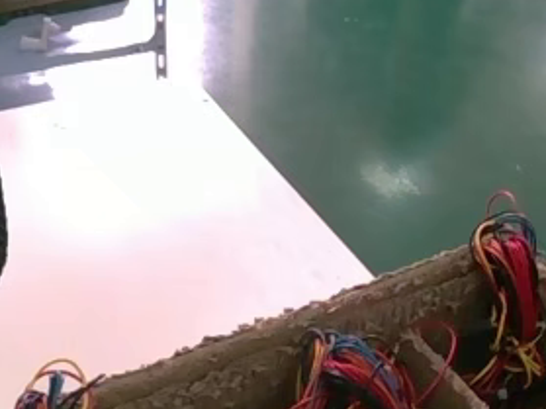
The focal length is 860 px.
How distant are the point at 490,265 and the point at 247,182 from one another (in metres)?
0.543

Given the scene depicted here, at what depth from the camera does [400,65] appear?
2684 mm

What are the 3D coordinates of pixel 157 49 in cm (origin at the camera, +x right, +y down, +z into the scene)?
(-25.2, -33.7, 182.7)

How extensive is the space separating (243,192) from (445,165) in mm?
1366

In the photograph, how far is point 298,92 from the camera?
8.326ft

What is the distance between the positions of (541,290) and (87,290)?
0.487 m

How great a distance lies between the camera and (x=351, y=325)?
48.4 centimetres

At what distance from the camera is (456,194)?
217.9 cm

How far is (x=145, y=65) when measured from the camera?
202.4cm

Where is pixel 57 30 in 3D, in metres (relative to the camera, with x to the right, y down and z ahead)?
(-0.468, -0.378, 1.805)

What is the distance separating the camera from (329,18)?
2.910 m

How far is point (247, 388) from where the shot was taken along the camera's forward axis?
0.458 meters

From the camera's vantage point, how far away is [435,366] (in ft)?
1.573

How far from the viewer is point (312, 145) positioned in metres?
2.324

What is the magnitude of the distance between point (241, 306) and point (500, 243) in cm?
40.8

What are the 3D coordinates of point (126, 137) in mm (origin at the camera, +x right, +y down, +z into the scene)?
(-186, -85, 1070)

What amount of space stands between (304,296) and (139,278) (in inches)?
6.63
